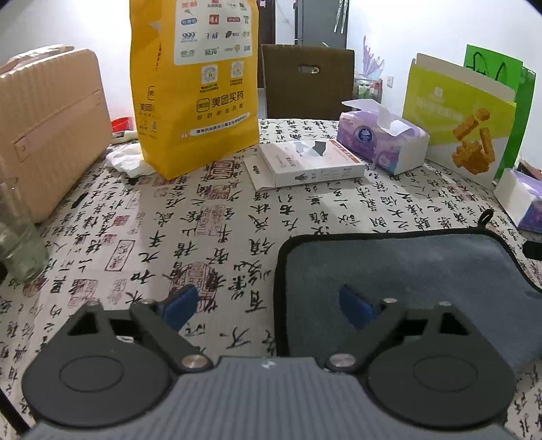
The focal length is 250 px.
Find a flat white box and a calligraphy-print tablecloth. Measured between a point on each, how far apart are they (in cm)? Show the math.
Flat white box: at (308, 162), depth ≈ 31.4 cm
Calligraphy-print tablecloth: at (190, 230), depth ≈ 25.5 cm
Gap across the image ≈ 15.7 cm
Depth gap = 31.4 - 25.5 = 5.9 cm
Distance = sqrt(gap across the image^2 + depth gap^2) = sqrt(15.7^2 + 5.9^2) = 16.8 cm
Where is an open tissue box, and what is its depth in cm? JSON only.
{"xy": [383, 142], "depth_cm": 32.6}
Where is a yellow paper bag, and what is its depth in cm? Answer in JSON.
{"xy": [193, 85], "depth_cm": 25.4}
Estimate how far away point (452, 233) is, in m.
0.231
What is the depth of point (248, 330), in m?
0.174
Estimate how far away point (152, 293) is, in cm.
19.5
